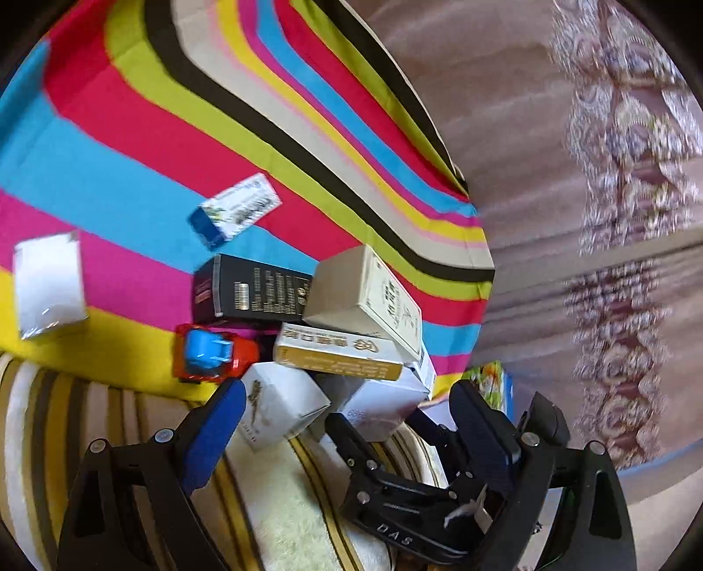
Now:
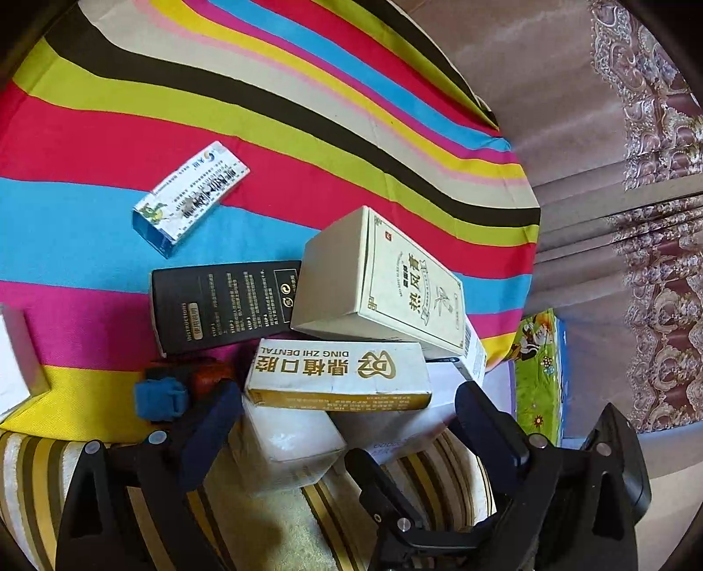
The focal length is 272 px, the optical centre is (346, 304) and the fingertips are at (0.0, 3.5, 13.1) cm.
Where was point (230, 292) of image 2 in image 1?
[266, 283]
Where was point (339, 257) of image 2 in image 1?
[346, 273]
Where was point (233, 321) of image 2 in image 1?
[266, 304]
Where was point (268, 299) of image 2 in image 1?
[290, 295]
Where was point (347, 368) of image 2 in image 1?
[346, 344]
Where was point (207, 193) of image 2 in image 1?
[252, 211]
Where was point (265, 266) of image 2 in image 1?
[290, 272]
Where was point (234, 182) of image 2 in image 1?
[271, 208]
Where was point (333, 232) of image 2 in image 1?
[341, 258]
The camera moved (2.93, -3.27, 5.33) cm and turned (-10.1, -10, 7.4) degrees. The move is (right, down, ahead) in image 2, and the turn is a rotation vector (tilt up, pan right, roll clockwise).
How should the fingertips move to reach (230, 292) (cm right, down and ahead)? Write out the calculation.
In image 1: (266, 283)
Lens distortion: small
Without the rotation = (266, 283) rotated by (10.1, 10, -7.4) degrees = (309, 243)
Parallax in x = 309 − 230 = 79 px
Pixels from centre = 309 − 346 = -37 px
Depth = (focal length × move right − pixels from centre × move ahead) ÷ parallax = (272 × 2.93 − (-37) × 5.33) ÷ 79 = (796.96 − (-197.21)) ÷ 79 = 994.17 ÷ 79 = 12.6 cm
Right of the camera ≈ -5.7 cm
Down from the camera ≈ -0.6 cm
From the fingertips = (right, down, depth) − fingertips = (-5.7, -0.6, 12.6) − (0.0, 3.5, 13.1) = (-5.7, -4.1, -0.5) cm
Is that point where the fingertips would close? no
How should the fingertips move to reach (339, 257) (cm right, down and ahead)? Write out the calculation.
In image 1: (346, 273)
Lens distortion: small
Without the rotation = (346, 273) rotated by (10.1, 10, -7.4) degrees = (387, 219)
Parallax in x = 387 − 339 = 48 px
Pixels from centre = 387 − 346 = 41 px
Depth = (focal length × move right − pixels from centre × move ahead) ÷ parallax = (272 × 2.93 − 41 × 5.33) ÷ 48 = (796.96 − 218.53) ÷ 48 = 578.43 ÷ 48 = 12.1 cm
Right of the camera = (x − centre x) × depth ÷ focal length = (339 − 346) × 12.1 ÷ 272 = -0.3 cm
Down from the camera = (y − centre y) × depth ÷ focal length = (257 − 304) × 12.1 ÷ 272 = -2.1 cm
From the fingertips = (right, down, depth) − fingertips = (-0.3, -2.1, 12.1) − (0.0, 3.5, 13.1) = (-0.3, -5.6, -1.0) cm
Is that point where the fingertips would close? no
